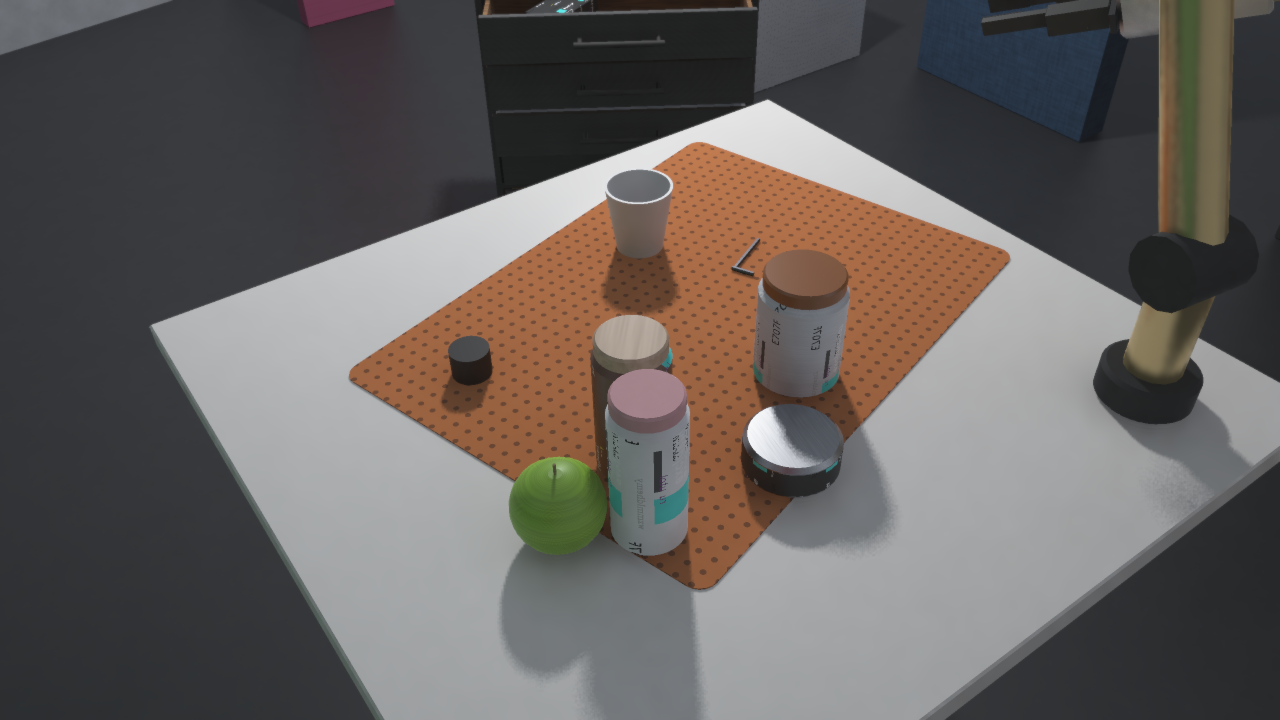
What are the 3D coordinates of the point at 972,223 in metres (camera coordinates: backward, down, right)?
(-1.208, -0.154, 0.376)

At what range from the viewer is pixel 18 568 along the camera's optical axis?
5.325ft

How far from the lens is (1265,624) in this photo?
1509 millimetres

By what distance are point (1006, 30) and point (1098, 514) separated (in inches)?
17.66

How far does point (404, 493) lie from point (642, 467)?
0.792ft

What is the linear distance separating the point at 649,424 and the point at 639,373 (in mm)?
51

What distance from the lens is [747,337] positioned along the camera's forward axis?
1055 mm

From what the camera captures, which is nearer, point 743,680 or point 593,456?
point 743,680

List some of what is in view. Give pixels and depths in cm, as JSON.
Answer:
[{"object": "can", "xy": [792, 450], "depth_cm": 88.5}, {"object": "hex key", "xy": [743, 258], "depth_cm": 115.3}]

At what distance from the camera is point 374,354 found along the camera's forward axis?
41.12 inches

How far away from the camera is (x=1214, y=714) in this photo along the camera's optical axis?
4.602 feet

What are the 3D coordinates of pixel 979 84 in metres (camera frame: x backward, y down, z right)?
(-2.742, -0.707, 0.872)

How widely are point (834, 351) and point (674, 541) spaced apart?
0.24 metres

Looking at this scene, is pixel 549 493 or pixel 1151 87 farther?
pixel 1151 87

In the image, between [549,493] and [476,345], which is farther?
[476,345]

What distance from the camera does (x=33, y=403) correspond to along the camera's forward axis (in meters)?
1.91

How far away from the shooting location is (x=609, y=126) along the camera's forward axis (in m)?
2.07

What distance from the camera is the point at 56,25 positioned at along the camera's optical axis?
123.58 inches
